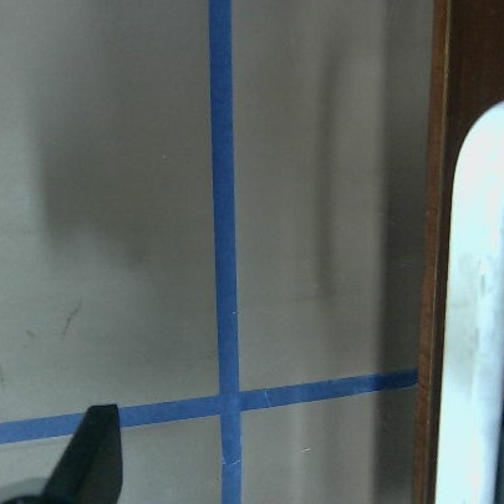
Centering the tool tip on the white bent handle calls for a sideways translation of 4.5 centimeters right.
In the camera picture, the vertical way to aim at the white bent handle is up.
